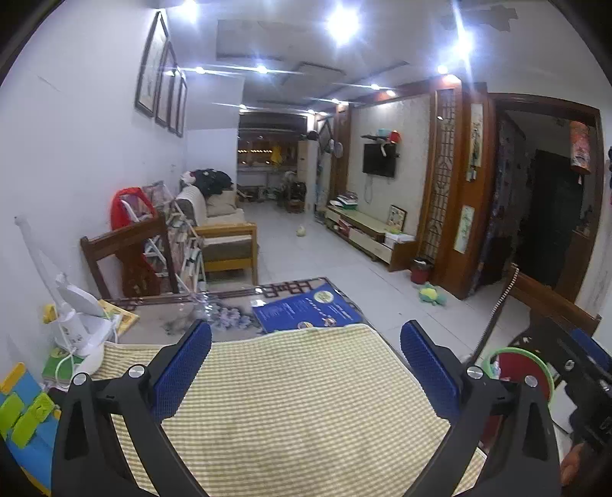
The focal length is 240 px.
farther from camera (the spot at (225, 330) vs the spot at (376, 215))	The spot at (376, 215).
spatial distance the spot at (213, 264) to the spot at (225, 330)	1.6 m.
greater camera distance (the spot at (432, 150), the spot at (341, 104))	The spot at (341, 104).
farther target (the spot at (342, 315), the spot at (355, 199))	The spot at (355, 199).
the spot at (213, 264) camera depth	2.0 m.
